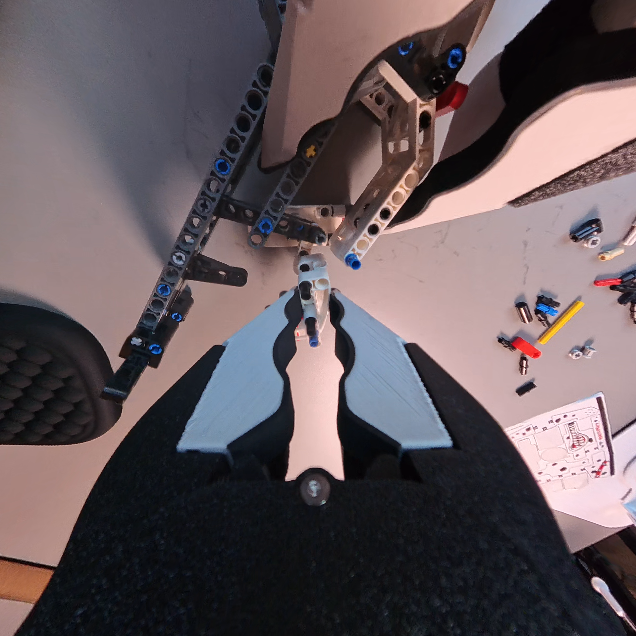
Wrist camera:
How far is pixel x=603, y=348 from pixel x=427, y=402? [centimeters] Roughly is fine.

25 centimeters.

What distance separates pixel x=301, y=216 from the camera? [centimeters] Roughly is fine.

15 centimeters.

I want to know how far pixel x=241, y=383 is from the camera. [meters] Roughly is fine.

0.08 meters.

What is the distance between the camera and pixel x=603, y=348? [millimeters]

220 millimeters.

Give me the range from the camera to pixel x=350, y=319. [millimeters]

109 millimeters.

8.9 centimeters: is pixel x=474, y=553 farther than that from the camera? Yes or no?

No.

